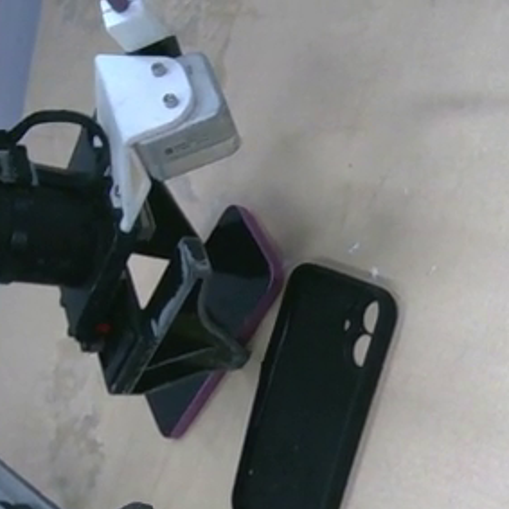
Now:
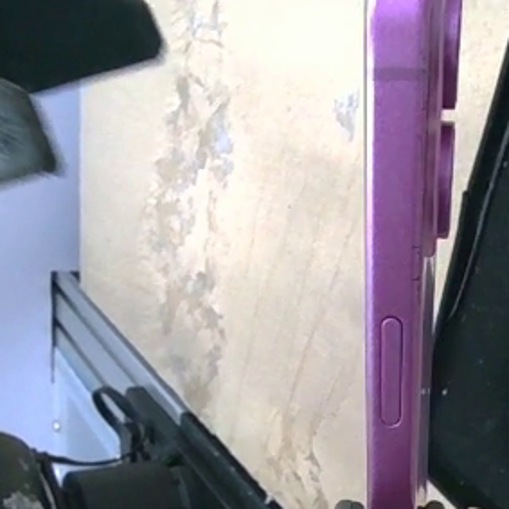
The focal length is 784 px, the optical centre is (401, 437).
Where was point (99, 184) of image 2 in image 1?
[2, 355]
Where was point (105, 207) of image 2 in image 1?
[5, 372]
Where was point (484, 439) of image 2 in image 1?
[272, 495]
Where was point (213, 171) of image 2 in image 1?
hidden
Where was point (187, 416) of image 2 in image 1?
out of view
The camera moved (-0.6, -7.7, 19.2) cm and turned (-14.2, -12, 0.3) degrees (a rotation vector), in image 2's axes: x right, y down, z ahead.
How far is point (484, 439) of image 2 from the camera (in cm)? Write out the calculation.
In image 1: (272, 495)
Lens distortion: small
With the camera's turn undone = (272, 495) rotated by (14.2, 12, -0.3) degrees = (437, 299)
Shift in y = 299 - 439 = -140 px
Pixels from centre = 299 - 437 = -138 px
Depth = (focal length * move down - pixels from centre * move ahead) / shift = (784 * (-7.7) - (-138) * 19.2) / (-140) = (-6036.8 - (-2649.6)) / (-140) = -3387.2 / (-140) = 24.2 cm
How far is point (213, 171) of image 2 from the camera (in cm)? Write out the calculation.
In image 1: hidden, so can't triangulate
Depth by eye: about 38.3 cm
